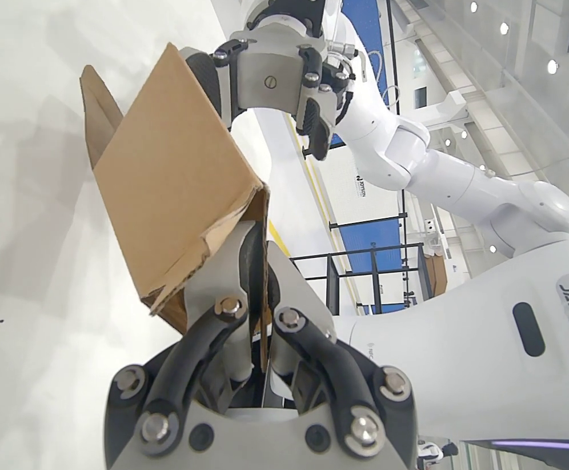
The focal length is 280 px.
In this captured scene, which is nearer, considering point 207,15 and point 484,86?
point 207,15

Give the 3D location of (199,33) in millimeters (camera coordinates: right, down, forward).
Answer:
(-141, -338, 448)

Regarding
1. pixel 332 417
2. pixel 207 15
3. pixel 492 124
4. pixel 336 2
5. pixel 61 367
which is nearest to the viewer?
pixel 332 417

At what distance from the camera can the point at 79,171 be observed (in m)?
0.221

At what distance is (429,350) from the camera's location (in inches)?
16.77

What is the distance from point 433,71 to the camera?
5.387 metres

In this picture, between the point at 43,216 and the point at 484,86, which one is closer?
the point at 43,216

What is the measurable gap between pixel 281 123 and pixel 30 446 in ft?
10.278

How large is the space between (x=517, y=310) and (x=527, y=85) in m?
5.544

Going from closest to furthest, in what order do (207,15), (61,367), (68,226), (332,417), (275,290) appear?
(332,417) < (275,290) < (61,367) < (68,226) < (207,15)

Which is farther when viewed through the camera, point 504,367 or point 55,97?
point 504,367

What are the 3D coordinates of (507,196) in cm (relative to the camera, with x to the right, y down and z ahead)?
(39.1, -6.8, 49.5)

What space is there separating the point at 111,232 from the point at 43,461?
0.182 metres

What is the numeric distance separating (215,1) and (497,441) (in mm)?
2555

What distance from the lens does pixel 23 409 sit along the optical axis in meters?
0.152

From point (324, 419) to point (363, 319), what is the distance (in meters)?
0.532

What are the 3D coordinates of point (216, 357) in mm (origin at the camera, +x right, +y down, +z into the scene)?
(-20, 36, 78)

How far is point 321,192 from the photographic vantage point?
12.846ft

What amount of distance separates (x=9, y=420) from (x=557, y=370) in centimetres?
51.0

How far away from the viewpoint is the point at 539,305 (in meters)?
0.344

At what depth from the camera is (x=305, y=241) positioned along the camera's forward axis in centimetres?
312.5

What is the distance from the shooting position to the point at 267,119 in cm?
257.5

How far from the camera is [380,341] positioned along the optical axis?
485 mm
